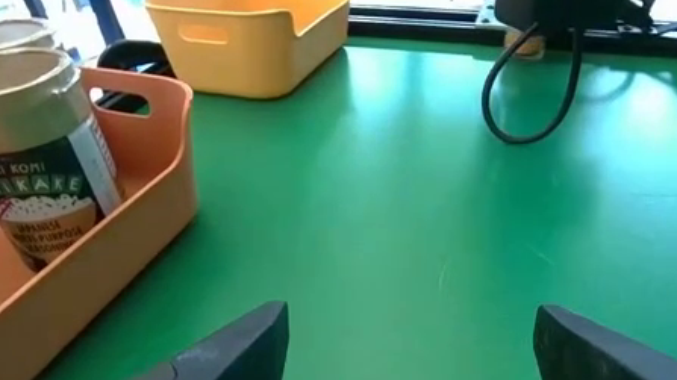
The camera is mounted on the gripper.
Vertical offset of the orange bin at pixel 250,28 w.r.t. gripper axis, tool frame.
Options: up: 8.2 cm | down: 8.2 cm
up: 8.2 cm
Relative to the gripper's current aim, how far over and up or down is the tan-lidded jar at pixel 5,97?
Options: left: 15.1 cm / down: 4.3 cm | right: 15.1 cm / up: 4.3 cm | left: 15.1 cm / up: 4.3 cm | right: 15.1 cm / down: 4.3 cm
left: 15.1 cm / up: 4.3 cm
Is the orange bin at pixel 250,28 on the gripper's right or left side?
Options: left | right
left
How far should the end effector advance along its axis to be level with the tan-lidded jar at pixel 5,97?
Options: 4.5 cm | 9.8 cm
9.8 cm
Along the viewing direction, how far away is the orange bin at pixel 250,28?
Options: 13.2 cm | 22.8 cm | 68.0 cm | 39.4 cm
39.4 cm
